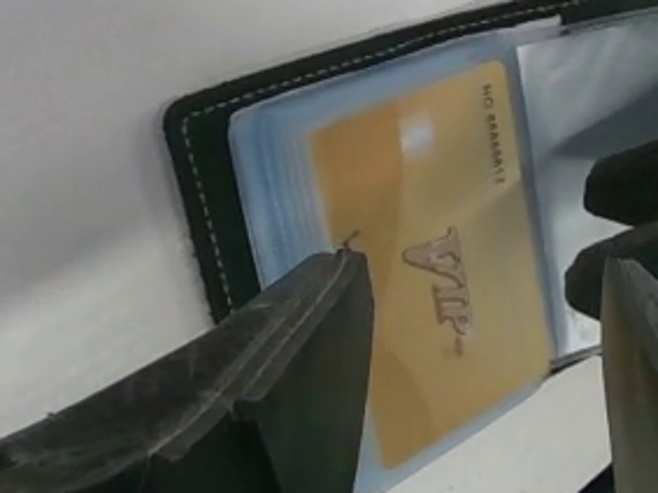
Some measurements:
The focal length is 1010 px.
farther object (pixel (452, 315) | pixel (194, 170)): pixel (452, 315)
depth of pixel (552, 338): 262 millimetres
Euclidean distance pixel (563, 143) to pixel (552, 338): 52 millimetres
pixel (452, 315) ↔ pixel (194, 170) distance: 72 millimetres
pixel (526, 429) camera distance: 282 millimetres
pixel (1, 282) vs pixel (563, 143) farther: pixel (563, 143)
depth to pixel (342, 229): 221 millimetres
